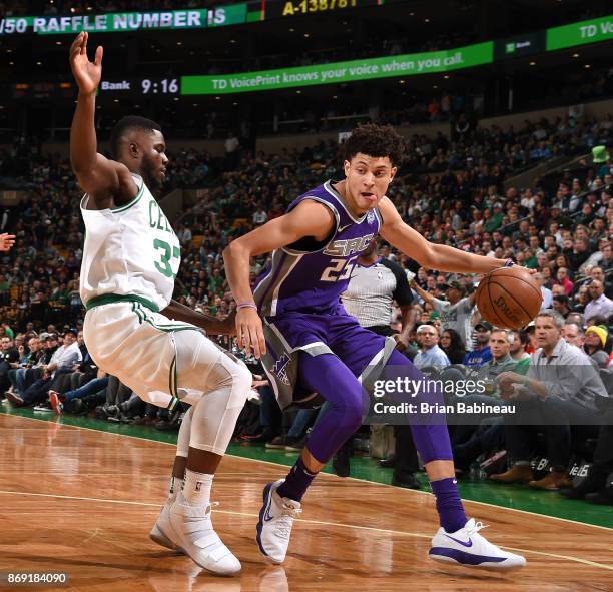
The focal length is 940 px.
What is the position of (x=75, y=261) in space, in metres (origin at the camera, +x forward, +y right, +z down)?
(25.33, -6.23, -0.92)

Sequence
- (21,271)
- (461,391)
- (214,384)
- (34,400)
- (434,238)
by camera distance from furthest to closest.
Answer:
(21,271)
(434,238)
(34,400)
(461,391)
(214,384)

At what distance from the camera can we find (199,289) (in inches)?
792

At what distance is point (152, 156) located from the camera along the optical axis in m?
4.09

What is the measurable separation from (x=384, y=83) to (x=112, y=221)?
2581 cm

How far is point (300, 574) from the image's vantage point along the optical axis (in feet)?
12.4

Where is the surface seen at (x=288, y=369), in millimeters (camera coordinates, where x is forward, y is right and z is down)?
(4309, -80, 336)

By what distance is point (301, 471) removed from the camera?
4270mm

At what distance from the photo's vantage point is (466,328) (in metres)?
10.3

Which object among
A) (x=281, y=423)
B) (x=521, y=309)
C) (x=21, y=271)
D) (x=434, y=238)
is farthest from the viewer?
(x=21, y=271)

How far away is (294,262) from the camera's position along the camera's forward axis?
4352 millimetres

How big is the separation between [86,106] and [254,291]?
132 cm

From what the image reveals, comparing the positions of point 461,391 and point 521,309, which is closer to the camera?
point 521,309

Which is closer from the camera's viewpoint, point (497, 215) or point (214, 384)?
point (214, 384)

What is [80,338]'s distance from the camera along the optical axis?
619 inches

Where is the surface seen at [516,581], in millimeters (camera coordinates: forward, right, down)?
(3809, 852, 1159)

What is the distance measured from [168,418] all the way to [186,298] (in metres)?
8.43

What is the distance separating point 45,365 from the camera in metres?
15.4

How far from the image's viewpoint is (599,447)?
6598mm

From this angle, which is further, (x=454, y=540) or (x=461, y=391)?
(x=461, y=391)

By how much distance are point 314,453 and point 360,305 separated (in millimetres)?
3633

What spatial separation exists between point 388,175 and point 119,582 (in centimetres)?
218

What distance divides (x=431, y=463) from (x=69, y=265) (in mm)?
22167
